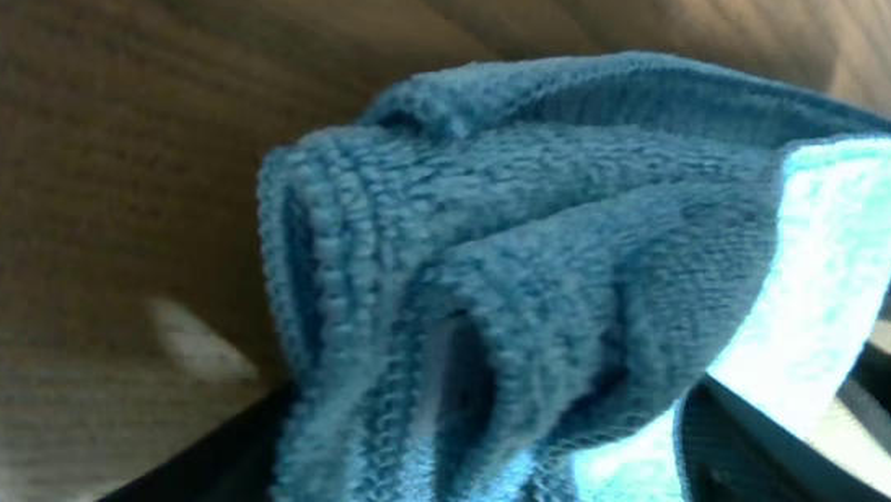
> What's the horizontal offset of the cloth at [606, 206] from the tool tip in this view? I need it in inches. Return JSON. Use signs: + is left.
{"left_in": -0.7}
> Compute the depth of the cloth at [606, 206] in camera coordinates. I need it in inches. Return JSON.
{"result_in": 3.2}
